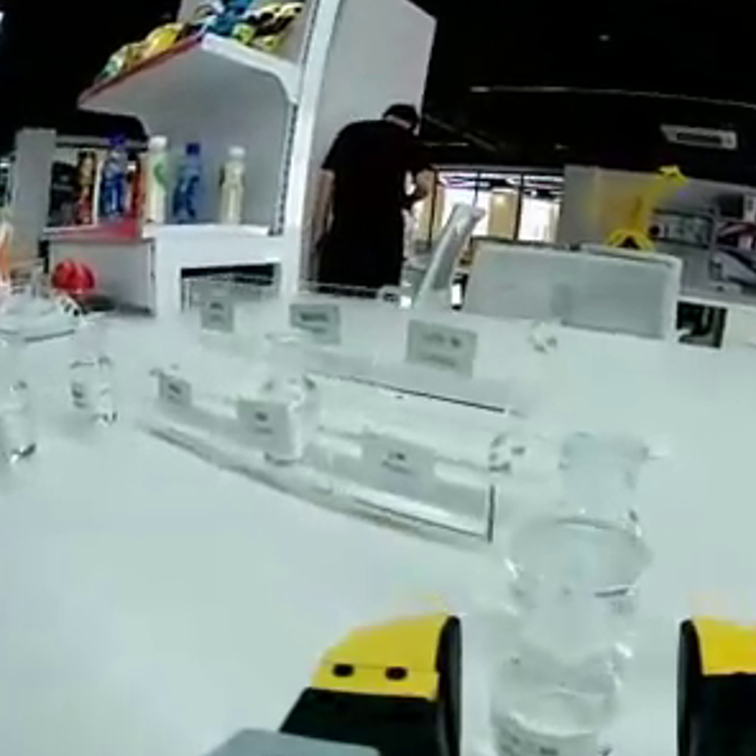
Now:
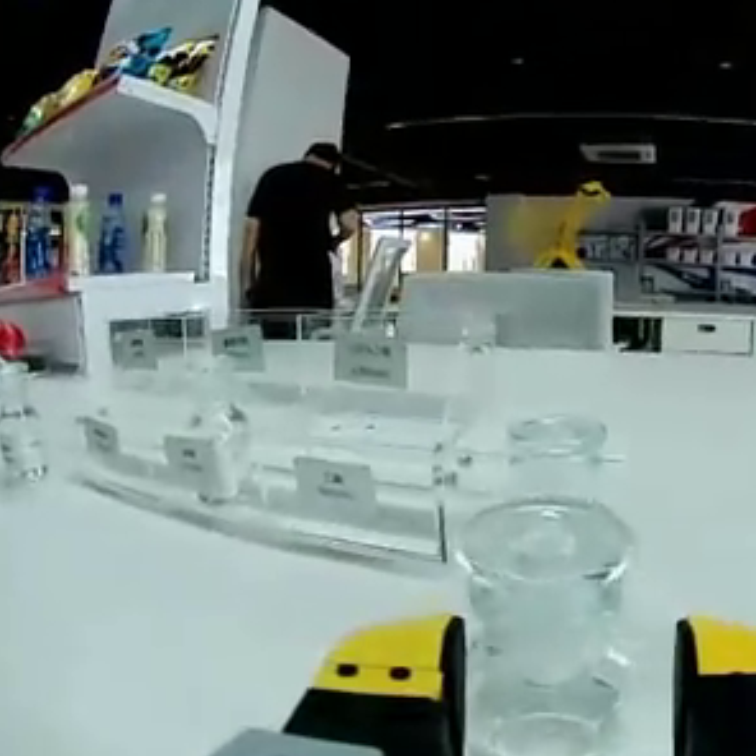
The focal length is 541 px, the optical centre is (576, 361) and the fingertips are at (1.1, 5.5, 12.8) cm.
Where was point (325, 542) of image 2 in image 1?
[381, 512]
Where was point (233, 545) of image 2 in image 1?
[294, 504]
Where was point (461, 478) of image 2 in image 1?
[514, 466]
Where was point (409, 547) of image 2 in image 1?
[459, 524]
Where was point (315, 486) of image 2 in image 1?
[379, 460]
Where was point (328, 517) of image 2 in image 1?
[387, 487]
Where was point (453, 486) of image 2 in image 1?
[506, 472]
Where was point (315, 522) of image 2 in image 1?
[374, 491]
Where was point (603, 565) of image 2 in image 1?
[620, 582]
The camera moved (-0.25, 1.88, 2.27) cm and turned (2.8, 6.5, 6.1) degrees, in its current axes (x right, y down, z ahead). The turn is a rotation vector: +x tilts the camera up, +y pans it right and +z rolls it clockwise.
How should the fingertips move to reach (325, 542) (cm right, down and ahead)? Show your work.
Match in image 1: (381, 512)
Lens distortion: too large to triangulate
Estimated depth ≈ 25.6 cm
Right of the camera ≈ -13.4 cm
Down from the camera ≈ 9.7 cm
Offset = (right, down, depth) - fingertips = (-13.4, 9.7, 25.6) - (1.1, 5.5, 12.8) = (-14.5, 4.2, 12.8) cm
If I closed now, would that point be between the fingertips? no
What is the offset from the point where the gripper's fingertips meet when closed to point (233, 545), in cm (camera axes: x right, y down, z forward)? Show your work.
Match in image 1: (294, 504)
Lens distortion: too large to triangulate
Estimated depth ≈ 24.8 cm
Right of the camera ≈ -19.4 cm
Down from the camera ≈ 10.4 cm
Offset = (right, down, depth) - fingertips = (-19.4, 10.4, 24.8) - (1.1, 5.5, 12.8) = (-20.5, 4.9, 12.0) cm
If I closed now, would that point be between the fingertips? no
